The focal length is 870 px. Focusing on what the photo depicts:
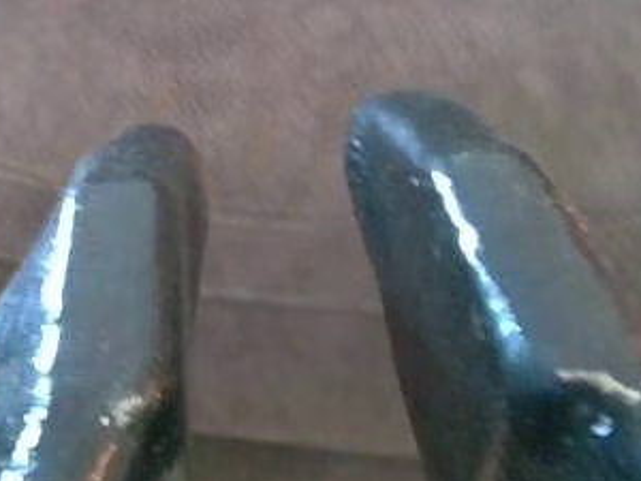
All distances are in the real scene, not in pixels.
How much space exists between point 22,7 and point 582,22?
0.270 metres

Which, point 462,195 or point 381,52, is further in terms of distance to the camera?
point 381,52

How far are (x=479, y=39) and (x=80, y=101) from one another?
0.595ft

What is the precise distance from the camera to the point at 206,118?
37.7 cm

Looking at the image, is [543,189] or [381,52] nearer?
[543,189]

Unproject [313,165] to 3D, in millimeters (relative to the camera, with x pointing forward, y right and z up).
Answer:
(373, -4, 33)

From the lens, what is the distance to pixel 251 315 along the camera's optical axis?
1.292 ft

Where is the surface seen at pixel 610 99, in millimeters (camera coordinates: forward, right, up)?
(375, 118, 59)

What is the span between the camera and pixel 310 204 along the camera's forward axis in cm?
37.4

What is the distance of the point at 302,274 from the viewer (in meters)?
0.383

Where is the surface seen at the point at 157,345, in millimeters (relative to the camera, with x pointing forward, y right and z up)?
(61, -12, -7)

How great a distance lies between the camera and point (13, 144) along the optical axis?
37.9 cm

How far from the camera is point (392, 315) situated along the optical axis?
0.295ft

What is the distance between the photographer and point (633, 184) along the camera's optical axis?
37.0cm

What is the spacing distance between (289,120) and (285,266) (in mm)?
64

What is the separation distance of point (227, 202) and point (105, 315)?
0.317m

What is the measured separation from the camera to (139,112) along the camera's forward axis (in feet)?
1.244

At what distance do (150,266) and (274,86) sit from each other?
1.064 ft

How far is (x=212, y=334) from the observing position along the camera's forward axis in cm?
40.1

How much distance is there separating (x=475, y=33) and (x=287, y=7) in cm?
8.6
